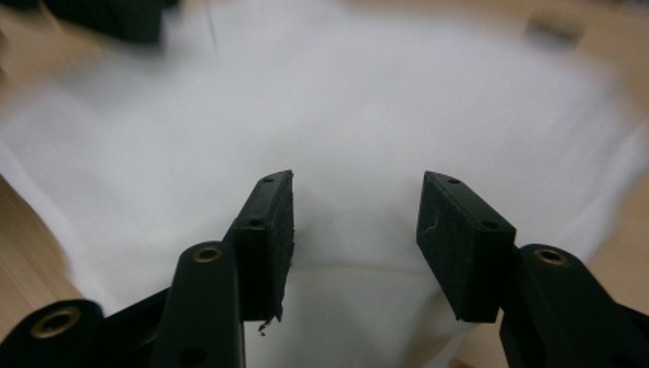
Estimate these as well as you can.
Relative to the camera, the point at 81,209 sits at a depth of 233 millimeters.
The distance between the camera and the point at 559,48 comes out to 328 millimeters.
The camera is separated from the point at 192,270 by 62 millimeters.
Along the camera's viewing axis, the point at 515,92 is 293 millimeters out.
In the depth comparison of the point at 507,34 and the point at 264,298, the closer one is the point at 264,298.
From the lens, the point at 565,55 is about 321 millimeters away.
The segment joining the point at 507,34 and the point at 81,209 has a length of 420 millimeters.
